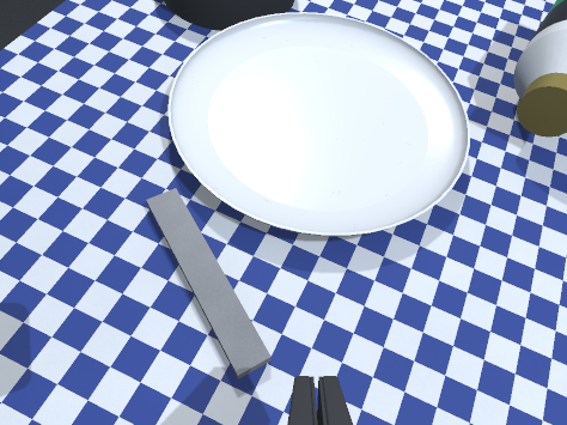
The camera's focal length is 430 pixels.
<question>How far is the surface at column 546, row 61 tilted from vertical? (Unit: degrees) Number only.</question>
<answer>31</answer>
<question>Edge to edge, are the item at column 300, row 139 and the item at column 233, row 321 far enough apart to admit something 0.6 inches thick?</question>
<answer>No.</answer>
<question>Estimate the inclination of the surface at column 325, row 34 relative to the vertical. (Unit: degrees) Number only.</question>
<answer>69</answer>
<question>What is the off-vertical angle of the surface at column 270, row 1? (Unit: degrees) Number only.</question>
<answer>0</answer>
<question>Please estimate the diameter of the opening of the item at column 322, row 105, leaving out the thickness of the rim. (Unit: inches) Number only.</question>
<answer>6.3</answer>
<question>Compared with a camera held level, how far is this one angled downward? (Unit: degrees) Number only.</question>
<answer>57</answer>
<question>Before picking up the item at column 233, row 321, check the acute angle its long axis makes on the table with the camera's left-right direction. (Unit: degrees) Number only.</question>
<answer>60</answer>
